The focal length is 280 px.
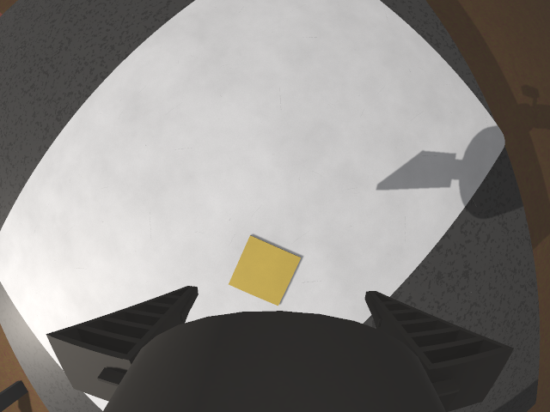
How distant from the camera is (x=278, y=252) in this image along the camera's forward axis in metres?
0.24

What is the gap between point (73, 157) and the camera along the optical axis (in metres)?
0.24

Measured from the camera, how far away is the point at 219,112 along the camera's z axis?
0.810ft

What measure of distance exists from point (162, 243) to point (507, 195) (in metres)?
0.38

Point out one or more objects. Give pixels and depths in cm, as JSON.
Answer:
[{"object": "tile", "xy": [264, 270], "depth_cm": 24.3}]

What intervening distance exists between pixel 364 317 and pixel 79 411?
387mm

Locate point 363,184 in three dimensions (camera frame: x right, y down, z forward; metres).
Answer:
(0.080, -0.020, 0.248)

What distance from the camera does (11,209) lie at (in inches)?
9.53

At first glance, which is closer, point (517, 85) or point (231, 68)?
point (231, 68)

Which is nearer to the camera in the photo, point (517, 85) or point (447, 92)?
point (447, 92)

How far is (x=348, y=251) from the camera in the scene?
0.25 meters

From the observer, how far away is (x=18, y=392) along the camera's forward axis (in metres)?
0.99

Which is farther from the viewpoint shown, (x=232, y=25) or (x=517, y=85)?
(x=517, y=85)

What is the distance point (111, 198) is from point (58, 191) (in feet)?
0.25

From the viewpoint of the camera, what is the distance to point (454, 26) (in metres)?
1.14

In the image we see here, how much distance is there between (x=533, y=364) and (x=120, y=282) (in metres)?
0.57

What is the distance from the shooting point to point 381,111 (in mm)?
249

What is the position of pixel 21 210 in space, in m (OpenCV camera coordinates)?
(-0.306, 0.006, 0.242)
